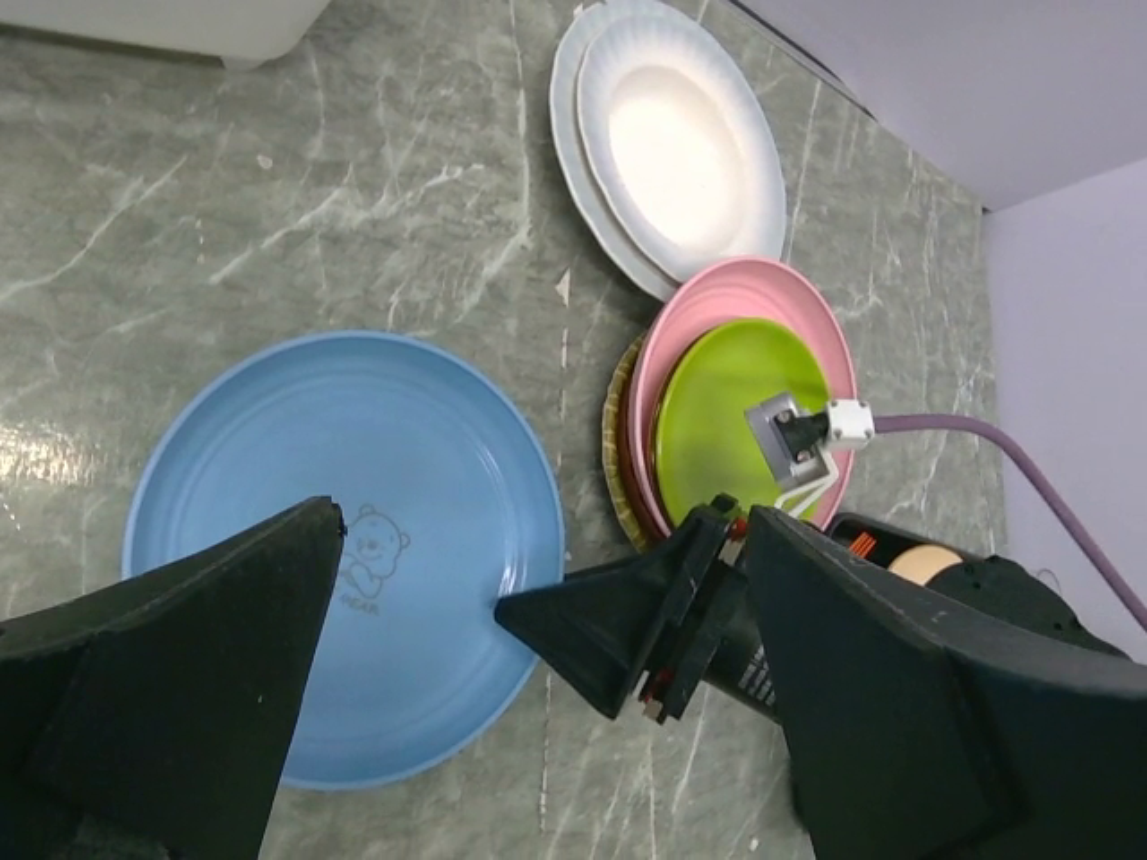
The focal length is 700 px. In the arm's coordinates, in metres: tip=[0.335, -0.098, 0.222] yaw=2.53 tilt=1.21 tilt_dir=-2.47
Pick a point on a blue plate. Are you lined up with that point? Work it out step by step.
Blue plate: pixel (368, 420)
Where the gripper would land if lowered straight down: (278, 557)
Offset right in the picture ≈ 0.034 m
Offset up in the picture ≈ 0.068 m
Picture right, in the arm's axes = (cos(yaw), sin(yaw)) = (cos(2.53), sin(2.53)) = (-0.819, 0.574)
Picture up, in the arm's axes = (-sin(yaw), cos(yaw)) = (-0.574, -0.819)
Move = offset right * picture right + offset up * picture up = 0.034 * (-0.819, 0.574) + 0.068 * (-0.574, -0.819) = (-0.067, -0.036) m
New position = tip + move = (0.335, -0.098) + (-0.067, -0.036) = (0.268, -0.134) m
Length of the move = sqrt((-0.067)^2 + (-0.036)^2) = 0.076 m
Lined up (within 0.02 m)? 0.076 >= 0.02, so no
